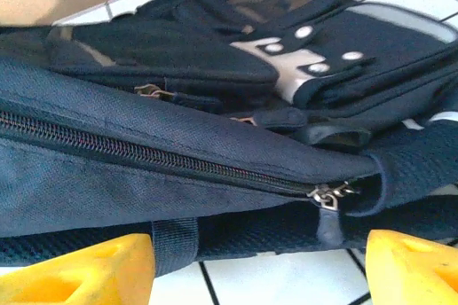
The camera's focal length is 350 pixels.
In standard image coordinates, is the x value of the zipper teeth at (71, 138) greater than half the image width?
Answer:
No.
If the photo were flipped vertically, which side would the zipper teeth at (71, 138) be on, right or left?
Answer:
Left.
